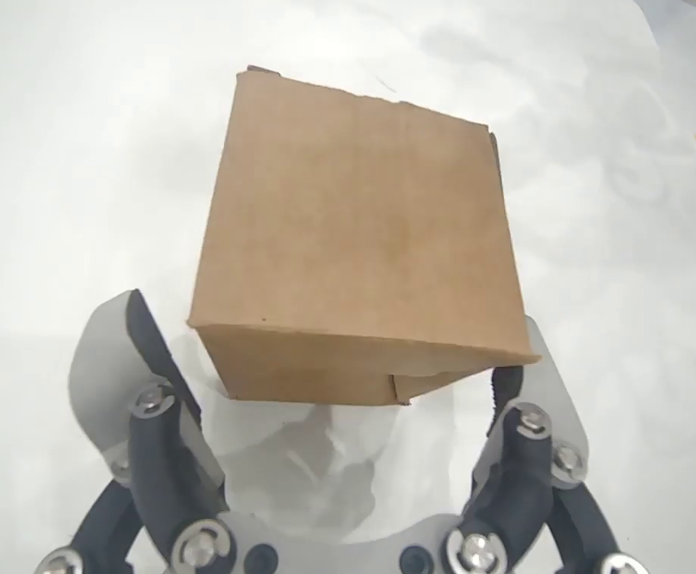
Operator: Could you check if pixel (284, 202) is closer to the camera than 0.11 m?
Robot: Yes.
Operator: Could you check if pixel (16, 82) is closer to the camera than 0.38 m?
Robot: Yes.
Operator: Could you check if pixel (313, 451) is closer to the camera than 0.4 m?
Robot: Yes.
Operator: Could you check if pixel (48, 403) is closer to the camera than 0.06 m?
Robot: No.
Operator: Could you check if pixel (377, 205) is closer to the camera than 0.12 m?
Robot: Yes.
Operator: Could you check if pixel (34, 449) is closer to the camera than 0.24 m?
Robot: Yes.
